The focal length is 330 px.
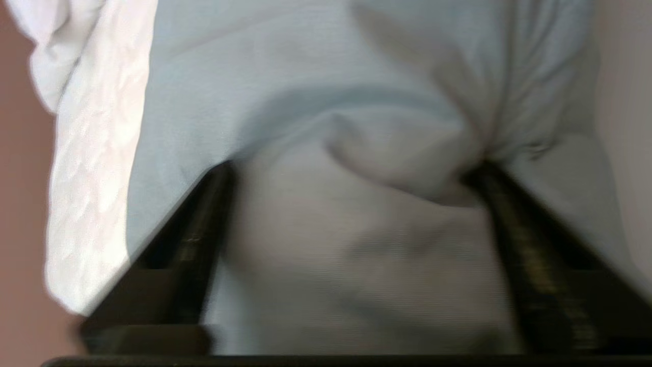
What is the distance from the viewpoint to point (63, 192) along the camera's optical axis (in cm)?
120.7

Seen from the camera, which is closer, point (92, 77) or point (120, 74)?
point (120, 74)

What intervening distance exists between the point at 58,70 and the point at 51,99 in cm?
18.1

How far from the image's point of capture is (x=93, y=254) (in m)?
0.858

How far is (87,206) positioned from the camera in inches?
37.35

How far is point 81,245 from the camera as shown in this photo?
0.953 metres

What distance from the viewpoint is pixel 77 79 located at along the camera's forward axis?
1229 mm

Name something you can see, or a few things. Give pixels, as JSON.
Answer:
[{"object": "pillow", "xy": [356, 102]}]

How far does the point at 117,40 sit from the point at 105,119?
0.223m

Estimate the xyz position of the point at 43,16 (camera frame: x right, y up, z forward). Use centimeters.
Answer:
(-85.5, 50.8, 98.0)

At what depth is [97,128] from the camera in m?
0.976

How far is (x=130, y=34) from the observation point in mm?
841

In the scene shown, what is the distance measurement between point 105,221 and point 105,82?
0.429 m

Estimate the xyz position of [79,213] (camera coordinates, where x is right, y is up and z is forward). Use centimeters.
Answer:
(-76.4, -8.8, 100.4)

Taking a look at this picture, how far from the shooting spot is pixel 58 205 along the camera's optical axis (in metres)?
1.238

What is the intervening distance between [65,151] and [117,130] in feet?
2.068
